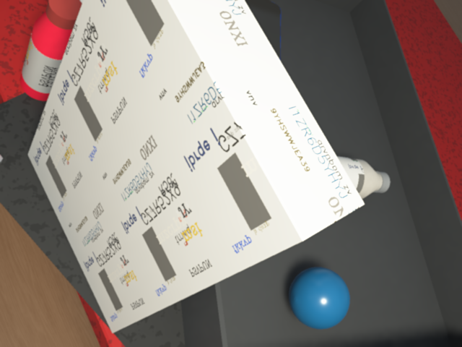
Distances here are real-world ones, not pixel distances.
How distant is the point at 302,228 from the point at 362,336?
0.420 meters

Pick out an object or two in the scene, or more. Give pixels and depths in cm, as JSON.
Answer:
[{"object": "box", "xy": [179, 152], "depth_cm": 26.3}]

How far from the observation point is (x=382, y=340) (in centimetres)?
58.7

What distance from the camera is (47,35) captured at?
16.44 inches

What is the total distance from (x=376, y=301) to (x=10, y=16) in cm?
55.5

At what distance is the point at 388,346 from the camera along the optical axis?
0.587 metres

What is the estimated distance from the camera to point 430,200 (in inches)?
27.20

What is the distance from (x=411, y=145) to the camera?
0.728 m

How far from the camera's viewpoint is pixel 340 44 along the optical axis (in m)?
0.813

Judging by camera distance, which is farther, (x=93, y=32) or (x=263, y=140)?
(x=93, y=32)

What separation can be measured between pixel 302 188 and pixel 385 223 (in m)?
0.499

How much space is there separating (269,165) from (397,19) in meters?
0.869

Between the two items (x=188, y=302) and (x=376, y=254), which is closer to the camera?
(x=188, y=302)

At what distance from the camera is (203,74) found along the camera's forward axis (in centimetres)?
22.8

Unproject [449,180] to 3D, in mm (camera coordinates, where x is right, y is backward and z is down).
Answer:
(378, -815, 12)

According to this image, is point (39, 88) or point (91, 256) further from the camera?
point (39, 88)

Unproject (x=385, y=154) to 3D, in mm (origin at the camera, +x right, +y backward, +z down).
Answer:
(247, -749, -30)

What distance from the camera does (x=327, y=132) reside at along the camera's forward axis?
699mm
